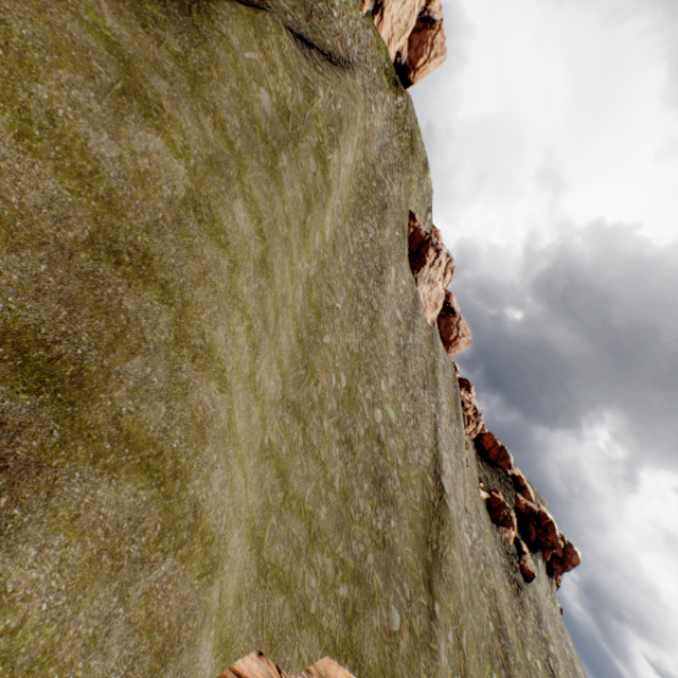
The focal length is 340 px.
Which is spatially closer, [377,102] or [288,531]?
[288,531]

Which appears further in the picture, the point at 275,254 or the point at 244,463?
the point at 275,254

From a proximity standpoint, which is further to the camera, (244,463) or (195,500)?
(244,463)

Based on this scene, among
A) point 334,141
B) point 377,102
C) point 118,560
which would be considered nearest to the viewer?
point 118,560

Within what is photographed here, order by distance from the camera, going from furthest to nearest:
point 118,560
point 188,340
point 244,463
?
point 244,463 > point 188,340 > point 118,560

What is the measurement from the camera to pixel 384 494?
987 inches

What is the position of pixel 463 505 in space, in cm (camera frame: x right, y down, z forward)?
(1589, 2130, 4328)

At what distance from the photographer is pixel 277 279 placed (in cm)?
1603

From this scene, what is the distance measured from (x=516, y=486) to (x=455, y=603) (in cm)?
4471

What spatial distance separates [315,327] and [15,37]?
54.9 feet

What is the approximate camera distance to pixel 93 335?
754 centimetres

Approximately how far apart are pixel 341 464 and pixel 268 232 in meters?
14.7

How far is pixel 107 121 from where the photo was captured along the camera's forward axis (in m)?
8.77

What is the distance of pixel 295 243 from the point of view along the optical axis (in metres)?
18.6

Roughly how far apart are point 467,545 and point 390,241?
37.1 metres

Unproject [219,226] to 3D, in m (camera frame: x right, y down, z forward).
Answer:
(-4.16, -3.94, 11.84)

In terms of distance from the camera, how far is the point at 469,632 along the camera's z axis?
97.1 feet

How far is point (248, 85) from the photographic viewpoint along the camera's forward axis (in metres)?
15.5

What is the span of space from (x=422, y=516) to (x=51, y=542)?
93.9 feet

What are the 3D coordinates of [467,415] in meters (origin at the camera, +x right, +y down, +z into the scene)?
(21.14, 12.62, 55.69)

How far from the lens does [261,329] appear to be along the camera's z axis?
46.3 ft

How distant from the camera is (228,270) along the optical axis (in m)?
11.8

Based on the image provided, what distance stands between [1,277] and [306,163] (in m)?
16.7
